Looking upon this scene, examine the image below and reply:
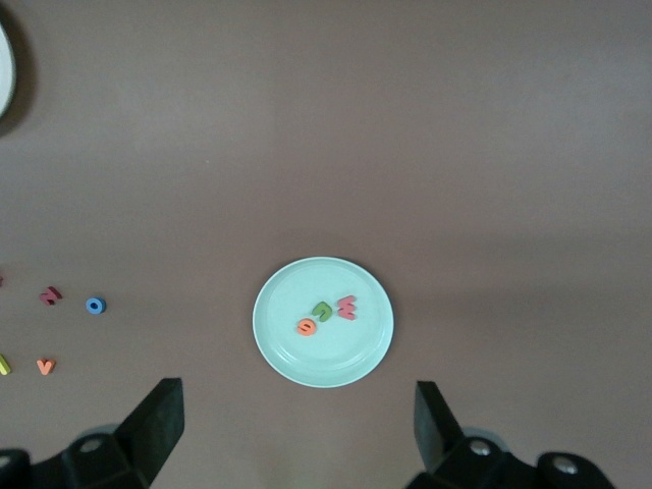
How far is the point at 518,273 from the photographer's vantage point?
0.55m

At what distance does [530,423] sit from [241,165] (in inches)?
22.65

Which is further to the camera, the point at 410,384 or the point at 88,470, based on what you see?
the point at 410,384

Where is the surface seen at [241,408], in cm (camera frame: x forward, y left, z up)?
(61.9, 13.6, -25.5)

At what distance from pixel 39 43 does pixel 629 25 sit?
751mm

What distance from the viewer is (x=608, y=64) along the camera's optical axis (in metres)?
0.49

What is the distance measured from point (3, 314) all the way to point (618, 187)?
91.2 cm

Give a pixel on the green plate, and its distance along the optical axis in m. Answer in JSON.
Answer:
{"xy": [336, 361], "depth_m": 0.586}

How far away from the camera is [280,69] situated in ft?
1.67

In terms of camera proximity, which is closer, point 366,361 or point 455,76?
point 455,76

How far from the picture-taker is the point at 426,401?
129 millimetres

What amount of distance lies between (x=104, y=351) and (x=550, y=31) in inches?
30.32

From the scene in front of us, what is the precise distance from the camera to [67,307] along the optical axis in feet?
1.96

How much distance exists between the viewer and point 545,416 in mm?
594

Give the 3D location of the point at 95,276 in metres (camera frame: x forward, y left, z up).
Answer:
(0.583, 0.347, -0.045)

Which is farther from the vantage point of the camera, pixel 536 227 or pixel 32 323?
pixel 32 323

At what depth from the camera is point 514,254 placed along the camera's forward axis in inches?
21.47

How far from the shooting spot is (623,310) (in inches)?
21.82
